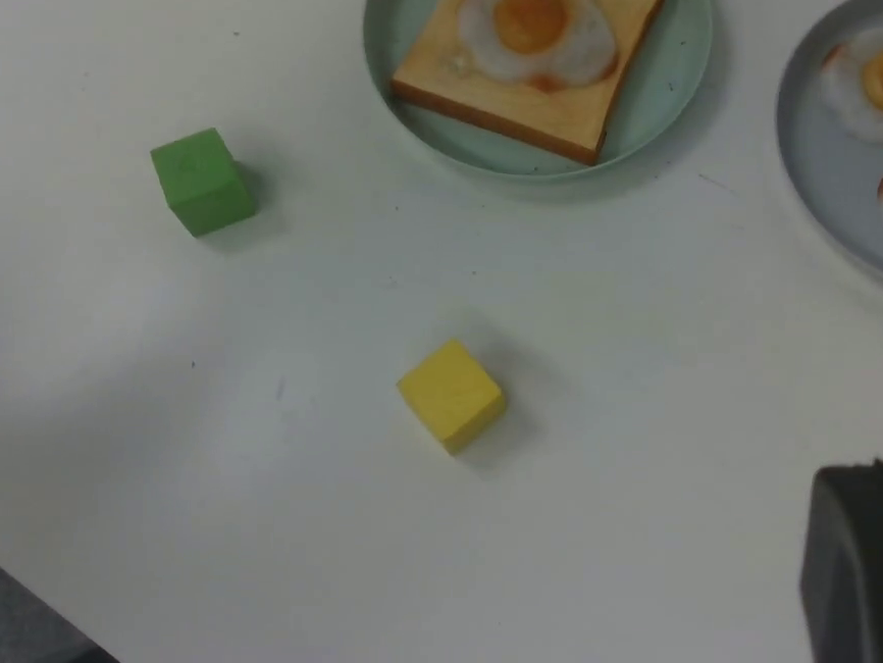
Question: Width across the green cube at column 202, row 180, please.
(1) 4.0 centimetres (2) 2.1 centimetres
Answer: 1

Question: How wide is the yellow cube at column 452, row 395 from the gripper's point of view?
(1) 1.8 centimetres (2) 0.4 centimetres (3) 0.9 centimetres (4) 3.9 centimetres
Answer: 4

Question: How far would I have to move to get from the yellow cube at column 452, row 395 to the green cube at column 202, row 180 in a straight line?
(1) 32.8 centimetres (2) 63.6 centimetres (3) 16.9 centimetres
Answer: 3

